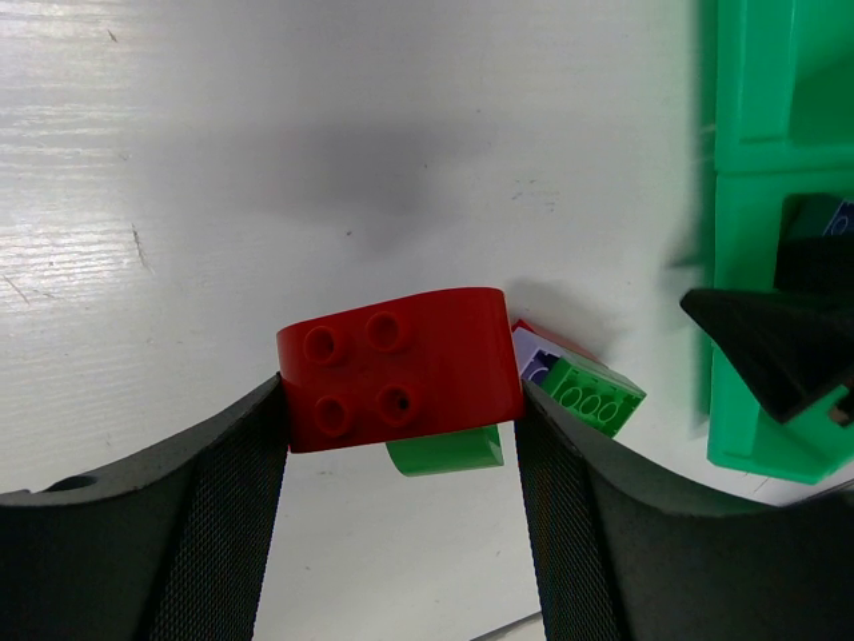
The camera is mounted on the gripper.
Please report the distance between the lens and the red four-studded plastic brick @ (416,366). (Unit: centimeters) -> Approx. 11.6 centimeters
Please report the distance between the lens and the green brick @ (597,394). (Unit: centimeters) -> Approx. 26.6 centimeters
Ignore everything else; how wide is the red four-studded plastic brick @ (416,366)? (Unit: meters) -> Approx. 0.030 meters
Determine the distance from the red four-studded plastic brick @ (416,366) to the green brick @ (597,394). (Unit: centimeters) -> Approx. 17.7 centimeters
